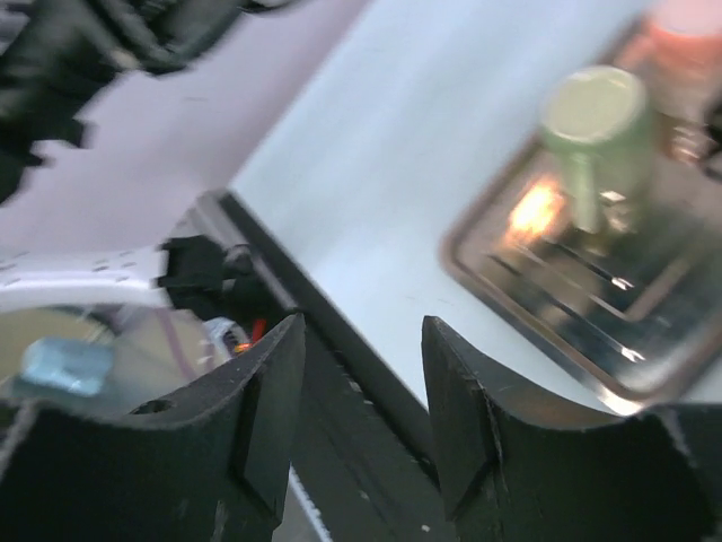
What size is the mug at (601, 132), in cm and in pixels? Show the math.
Real span ≈ 13.3 cm
Opposite edges: (577, 71), (633, 215)
Span in the image = √((633 - 577)² + (215 - 71)²) = 155 px
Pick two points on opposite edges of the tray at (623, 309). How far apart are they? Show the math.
Real span ≈ 20.0 cm
Opposite edges: (539, 347), (690, 165)
Span in the image = √((690 - 539)² + (347 - 165)²) = 236 px
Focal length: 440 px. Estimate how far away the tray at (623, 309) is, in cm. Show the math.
Depth = focal length × real span / span in the image = 440 × 20.0 / 236 = 37.3 cm
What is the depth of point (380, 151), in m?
0.592
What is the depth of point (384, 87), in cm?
63.5
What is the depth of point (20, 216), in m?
0.675
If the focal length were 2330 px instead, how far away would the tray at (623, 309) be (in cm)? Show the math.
Depth = focal length × real span / span in the image = 2330 × 20.0 / 236 = 197.5 cm
